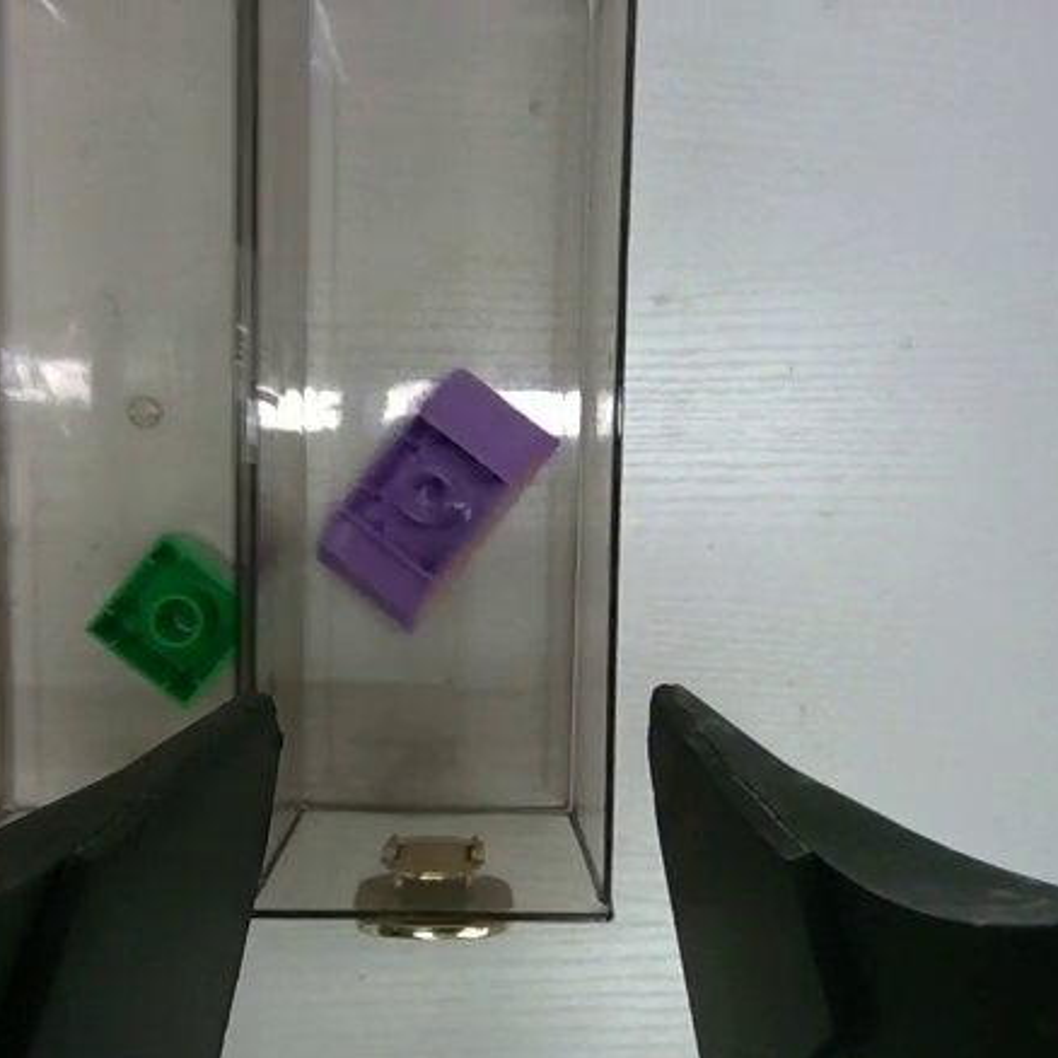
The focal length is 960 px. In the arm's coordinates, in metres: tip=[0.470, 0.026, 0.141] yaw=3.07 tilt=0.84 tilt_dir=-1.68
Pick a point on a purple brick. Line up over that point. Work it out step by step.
Purple brick: at (460, 460)
Spot straight below the gripper: (464, 645)
Offset right in the image ~ 0.000 m
Offset up in the image ~ 0.047 m
Image right, in the arm's axes = (cos(yaw), sin(yaw)) = (cos(3.07), sin(3.07)) = (-0.997, 0.072)
Image up, in the arm's axes = (-sin(yaw), cos(yaw)) = (-0.072, -0.997)
Move = offset right * image right + offset up * image up = 0.000 * (-0.997, 0.072) + 0.047 * (-0.072, -0.997) = (-0.003, -0.047) m
New position = tip + move = (0.470, 0.026) + (-0.003, -0.047) = (0.467, -0.021) m
Distance to move = sqrt((-0.003)**2 + (-0.047)**2) = 0.047 m
Lined up already (within 0.02 m)? 0.047 >= 0.02, so no
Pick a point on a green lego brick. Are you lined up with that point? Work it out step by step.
Green lego brick: at (170, 621)
Spot straight below the gripper: (464, 645)
Offset right in the image ~ -0.074 m
Offset up in the image ~ 0.009 m
Image right, in the arm's axes = (cos(yaw), sin(yaw)) = (cos(3.07), sin(3.07)) = (-0.997, 0.072)
Image up, in the arm's axes = (-sin(yaw), cos(yaw)) = (-0.072, -0.997)
Move = offset right * image right + offset up * image up = -0.074 * (-0.997, 0.072) + 0.009 * (-0.072, -0.997) = (0.073, -0.014) m
New position = tip + move = (0.470, 0.026) + (0.073, -0.014) = (0.543, 0.012) m
Distance to move = sqrt(0.073**2 + (-0.014)**2) = 0.074 m
Lined up (within 0.02 m)? 0.074 >= 0.02, so no
